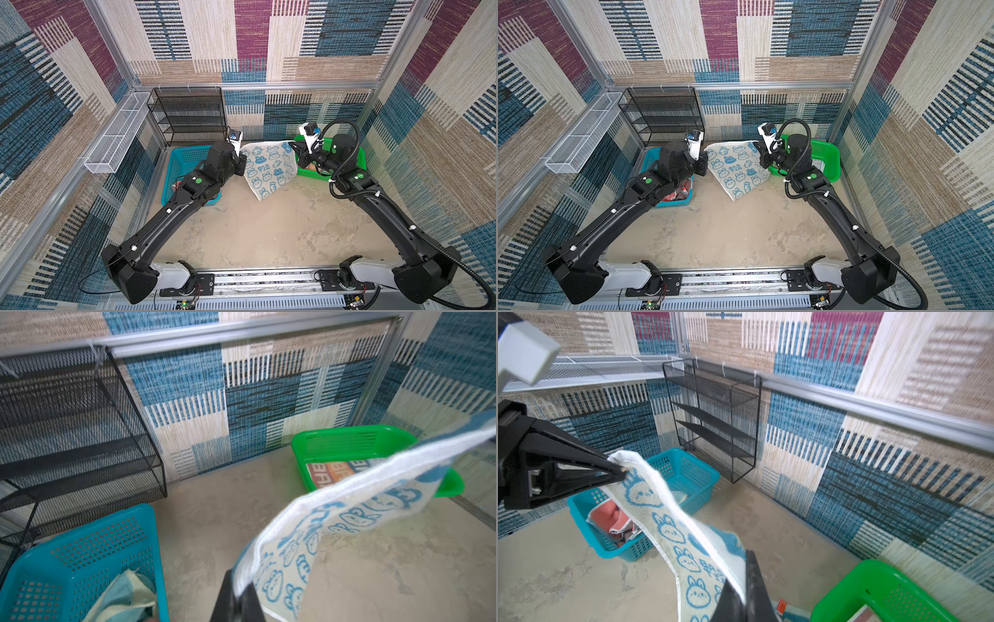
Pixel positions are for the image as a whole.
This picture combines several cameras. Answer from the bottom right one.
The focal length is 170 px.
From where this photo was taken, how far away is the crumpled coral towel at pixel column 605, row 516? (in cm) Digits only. 50.7
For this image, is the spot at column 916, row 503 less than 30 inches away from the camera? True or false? true
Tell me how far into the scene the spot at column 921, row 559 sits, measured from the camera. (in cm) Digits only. 41.8
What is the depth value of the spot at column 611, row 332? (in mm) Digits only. 534
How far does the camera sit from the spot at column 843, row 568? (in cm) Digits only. 47.5
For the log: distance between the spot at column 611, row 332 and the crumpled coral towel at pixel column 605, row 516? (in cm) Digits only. 52.2
